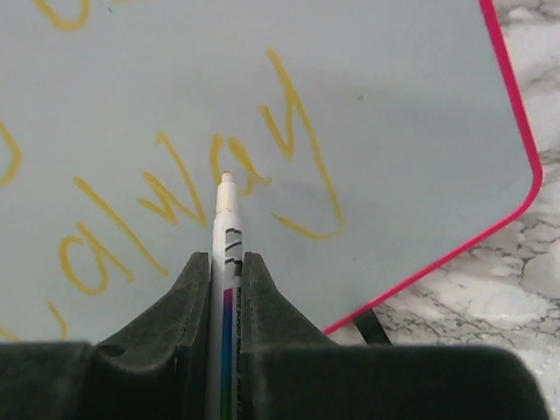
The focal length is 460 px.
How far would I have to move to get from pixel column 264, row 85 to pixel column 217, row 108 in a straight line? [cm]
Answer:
2.3 cm
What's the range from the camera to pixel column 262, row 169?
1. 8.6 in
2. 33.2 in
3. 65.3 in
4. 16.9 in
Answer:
1
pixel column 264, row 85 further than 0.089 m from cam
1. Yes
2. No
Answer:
1
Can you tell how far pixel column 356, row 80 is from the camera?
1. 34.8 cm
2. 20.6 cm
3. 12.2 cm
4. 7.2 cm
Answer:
2
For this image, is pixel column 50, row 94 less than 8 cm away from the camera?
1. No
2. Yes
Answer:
1
